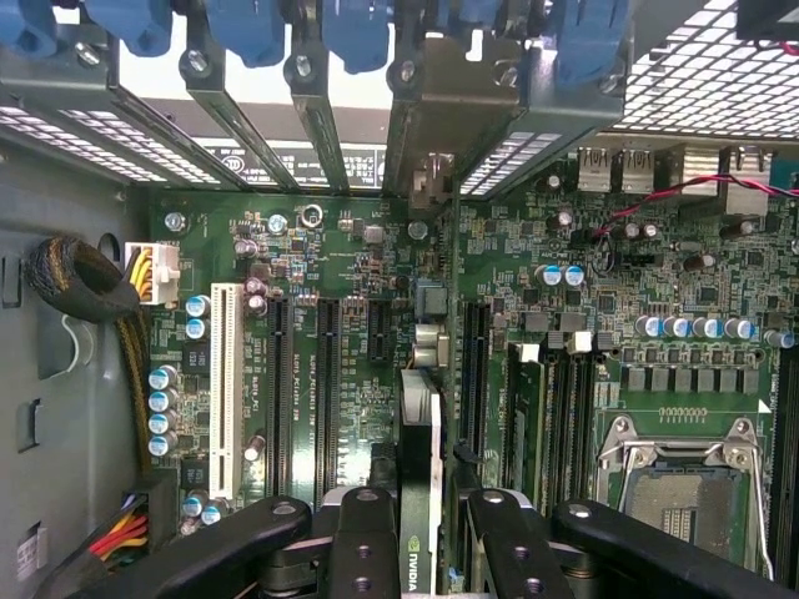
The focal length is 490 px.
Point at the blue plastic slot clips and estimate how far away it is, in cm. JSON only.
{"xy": [257, 26], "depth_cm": 8.4}
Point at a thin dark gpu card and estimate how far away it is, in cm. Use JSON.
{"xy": [421, 467], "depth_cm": 13.6}
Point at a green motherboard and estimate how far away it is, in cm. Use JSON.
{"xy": [351, 268], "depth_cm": 20.6}
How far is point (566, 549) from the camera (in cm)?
9.4
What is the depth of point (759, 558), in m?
0.22
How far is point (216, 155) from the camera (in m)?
0.15
